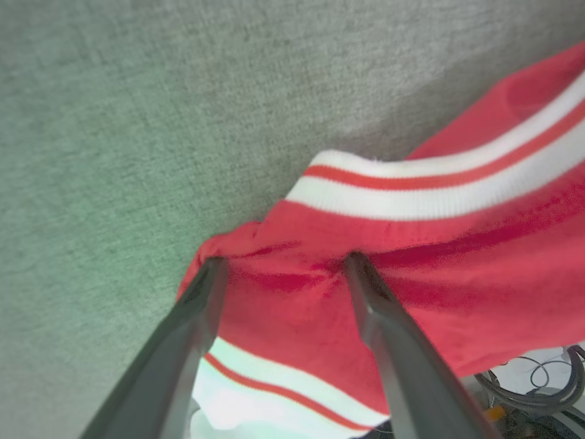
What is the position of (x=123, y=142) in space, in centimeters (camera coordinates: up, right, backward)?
(2.3, -5.0, -8.9)

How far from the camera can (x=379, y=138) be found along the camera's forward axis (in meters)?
0.108

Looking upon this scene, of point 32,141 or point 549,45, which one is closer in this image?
point 32,141

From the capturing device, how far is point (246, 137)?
0.097 meters

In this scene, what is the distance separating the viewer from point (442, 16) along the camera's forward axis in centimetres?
9.3

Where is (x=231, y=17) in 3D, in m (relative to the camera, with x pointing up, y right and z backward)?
(0.054, -0.016, -0.081)

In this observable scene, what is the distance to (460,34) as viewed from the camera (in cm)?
9.7

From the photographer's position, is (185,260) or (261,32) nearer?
(261,32)

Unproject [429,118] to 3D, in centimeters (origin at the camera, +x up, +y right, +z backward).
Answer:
(3.6, 4.9, -10.9)

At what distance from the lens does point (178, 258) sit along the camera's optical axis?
0.112 meters

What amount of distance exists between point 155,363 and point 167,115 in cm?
6.7

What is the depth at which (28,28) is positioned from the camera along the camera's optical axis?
0.072 metres

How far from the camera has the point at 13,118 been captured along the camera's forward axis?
7.9 cm

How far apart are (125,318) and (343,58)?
0.126 meters

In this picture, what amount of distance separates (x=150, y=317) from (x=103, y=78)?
0.295ft

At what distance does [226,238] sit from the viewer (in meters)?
0.106

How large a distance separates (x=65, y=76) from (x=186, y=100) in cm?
3.1

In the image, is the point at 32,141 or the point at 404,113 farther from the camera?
the point at 404,113

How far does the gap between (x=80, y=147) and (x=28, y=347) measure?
0.092 meters

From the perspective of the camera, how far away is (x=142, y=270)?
111 mm

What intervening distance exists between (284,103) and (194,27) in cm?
3.1
